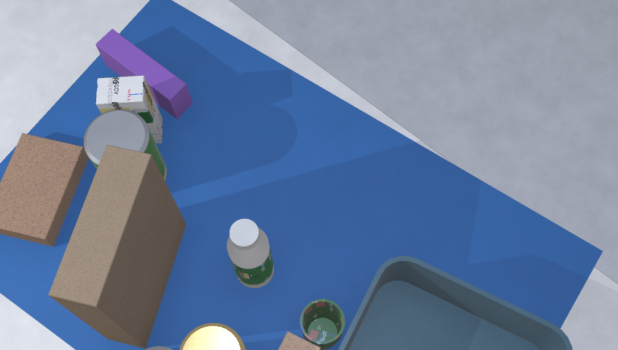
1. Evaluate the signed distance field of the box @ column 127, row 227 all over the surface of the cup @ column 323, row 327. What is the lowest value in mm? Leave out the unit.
168
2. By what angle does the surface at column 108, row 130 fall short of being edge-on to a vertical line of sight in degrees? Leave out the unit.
90
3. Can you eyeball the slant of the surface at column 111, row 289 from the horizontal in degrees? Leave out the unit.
90
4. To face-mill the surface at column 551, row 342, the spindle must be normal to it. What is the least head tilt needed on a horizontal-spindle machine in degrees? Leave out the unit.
0
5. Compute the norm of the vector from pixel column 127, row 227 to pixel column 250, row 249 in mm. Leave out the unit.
131
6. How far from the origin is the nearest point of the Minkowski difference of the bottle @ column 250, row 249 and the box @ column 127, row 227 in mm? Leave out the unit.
74
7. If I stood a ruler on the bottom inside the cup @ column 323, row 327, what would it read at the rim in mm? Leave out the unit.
59
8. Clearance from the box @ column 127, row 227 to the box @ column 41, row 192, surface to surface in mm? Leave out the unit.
102
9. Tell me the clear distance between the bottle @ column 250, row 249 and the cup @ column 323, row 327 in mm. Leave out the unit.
63
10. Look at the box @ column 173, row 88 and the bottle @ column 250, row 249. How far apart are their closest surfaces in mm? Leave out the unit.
206
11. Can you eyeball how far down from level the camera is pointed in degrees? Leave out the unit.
67
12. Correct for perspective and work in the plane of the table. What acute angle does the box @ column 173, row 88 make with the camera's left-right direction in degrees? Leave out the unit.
39
